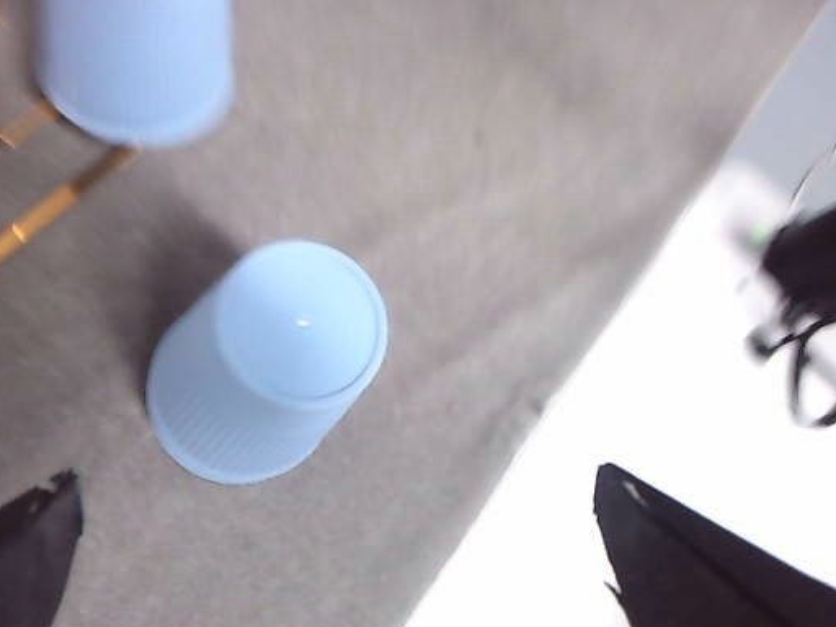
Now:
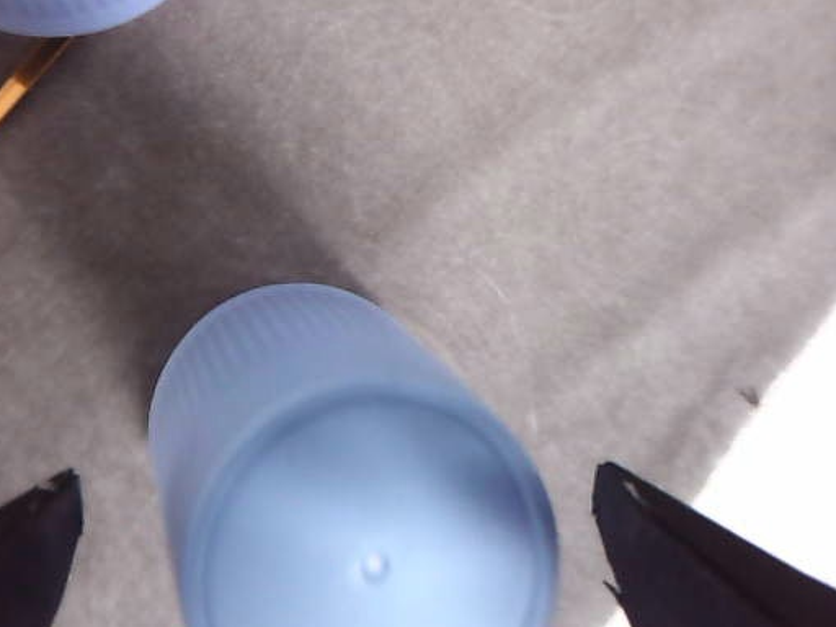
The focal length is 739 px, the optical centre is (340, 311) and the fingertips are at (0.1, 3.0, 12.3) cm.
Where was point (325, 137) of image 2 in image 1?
[269, 227]
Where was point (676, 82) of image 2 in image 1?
[478, 218]
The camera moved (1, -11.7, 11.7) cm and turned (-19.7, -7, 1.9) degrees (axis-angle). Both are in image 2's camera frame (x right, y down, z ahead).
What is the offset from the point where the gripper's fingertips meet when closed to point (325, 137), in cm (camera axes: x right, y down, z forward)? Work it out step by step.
Same point in image 1: (269, 227)
Lens distortion: small
With the camera's turn undone = (269, 227) rotated by (19.7, 7, -1.9) degrees = (350, -50)
Disparity in y = -50 - 137 = -187 px
Pixels from centre = -50 - 311 = -361 px
Depth = (focal length * move down - pixels from centre * move ahead) / disparity = (739 * (-11.7) - (-361) * 11.7) / (-187) = (-8646.3 - (-4223.7)) / (-187) = -4422.6 / (-187) = 23.7 cm
Right of the camera = (x - centre x) * depth / focal length = (325 - 340) * 23.7 / 739 = -0.5 cm
Down from the camera = (y - centre y) * depth / focal length = (137 - 311) * 23.7 / 739 = -5.6 cm
Offset = (right, down, depth) - fingertips = (-0.5, -5.6, 23.7) - (0.1, 3.0, 12.3) = (-0.6, -8.6, 11.4) cm
Between the fingers? no
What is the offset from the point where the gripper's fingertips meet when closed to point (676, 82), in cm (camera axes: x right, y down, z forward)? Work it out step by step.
Same point in image 1: (478, 218)
Lens distortion: small
With the camera's turn undone = (478, 218) rotated by (19.7, 7, -1.9) degrees = (589, -79)
Disparity in y = -79 - 82 = -161 px
Pixels from centre = -79 - 311 = -390 px
Depth = (focal length * move down - pixels from centre * move ahead) / disparity = (739 * (-11.7) - (-390) * 11.7) / (-161) = (-8646.3 - (-4563)) / (-161) = -4083.3 / (-161) = 25.4 cm
Right of the camera ≈ 11.4 cm
Down from the camera ≈ -7.8 cm
Offset = (right, down, depth) - fingertips = (11.4, -7.8, 25.4) - (0.1, 3.0, 12.3) = (11.3, -10.8, 13.1) cm
Between the fingers? no
